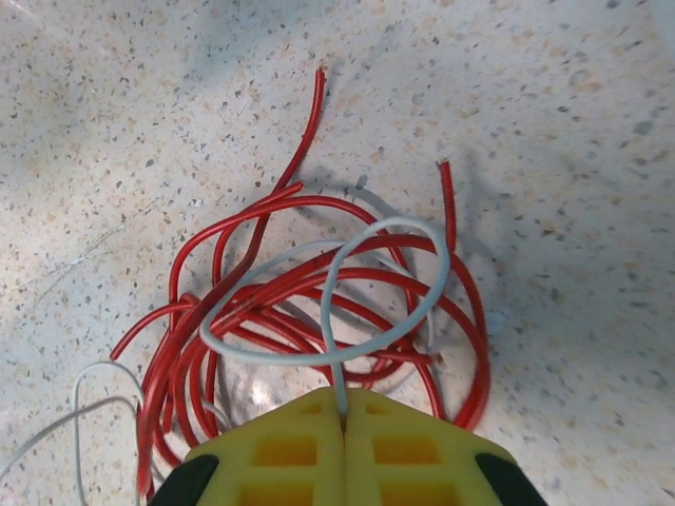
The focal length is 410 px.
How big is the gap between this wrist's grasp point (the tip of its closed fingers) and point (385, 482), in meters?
0.036

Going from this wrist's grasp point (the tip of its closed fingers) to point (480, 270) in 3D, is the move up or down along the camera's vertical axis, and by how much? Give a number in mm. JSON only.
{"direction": "up", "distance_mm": 30}

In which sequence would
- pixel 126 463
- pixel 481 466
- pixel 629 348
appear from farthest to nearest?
pixel 126 463 → pixel 629 348 → pixel 481 466

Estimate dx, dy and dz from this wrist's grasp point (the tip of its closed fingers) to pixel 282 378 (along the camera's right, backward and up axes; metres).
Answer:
(-0.022, -0.058, -0.010)

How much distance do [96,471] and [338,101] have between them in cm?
18.4

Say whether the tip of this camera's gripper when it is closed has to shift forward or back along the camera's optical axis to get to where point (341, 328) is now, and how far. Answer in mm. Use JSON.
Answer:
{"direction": "forward", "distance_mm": 52}

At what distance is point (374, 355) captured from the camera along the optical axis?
0.437 feet

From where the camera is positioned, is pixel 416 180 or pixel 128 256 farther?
pixel 128 256

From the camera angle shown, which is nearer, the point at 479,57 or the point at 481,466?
the point at 481,466

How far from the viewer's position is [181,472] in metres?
0.059

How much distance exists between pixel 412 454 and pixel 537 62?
12.1 centimetres

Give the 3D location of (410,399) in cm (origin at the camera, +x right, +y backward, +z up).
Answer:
(2.4, -13.6, -4.7)

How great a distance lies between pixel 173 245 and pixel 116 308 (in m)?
0.040

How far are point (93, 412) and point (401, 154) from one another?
0.556ft

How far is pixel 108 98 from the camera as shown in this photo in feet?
0.606

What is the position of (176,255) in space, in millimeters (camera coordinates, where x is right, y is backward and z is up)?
(-67, -169, 1)

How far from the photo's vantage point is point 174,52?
0.174 meters

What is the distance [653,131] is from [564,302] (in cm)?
5.5

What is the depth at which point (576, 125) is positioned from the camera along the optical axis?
124 millimetres

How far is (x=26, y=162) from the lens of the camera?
0.200 metres

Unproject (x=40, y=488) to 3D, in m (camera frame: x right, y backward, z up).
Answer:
(-0.136, -0.187, -0.106)

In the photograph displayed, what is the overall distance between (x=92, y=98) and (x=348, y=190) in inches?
5.24

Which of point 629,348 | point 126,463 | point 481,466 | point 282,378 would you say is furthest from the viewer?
point 126,463

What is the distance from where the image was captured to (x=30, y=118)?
0.200 meters

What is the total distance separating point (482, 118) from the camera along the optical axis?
0.133m

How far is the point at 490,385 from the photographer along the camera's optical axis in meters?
0.128
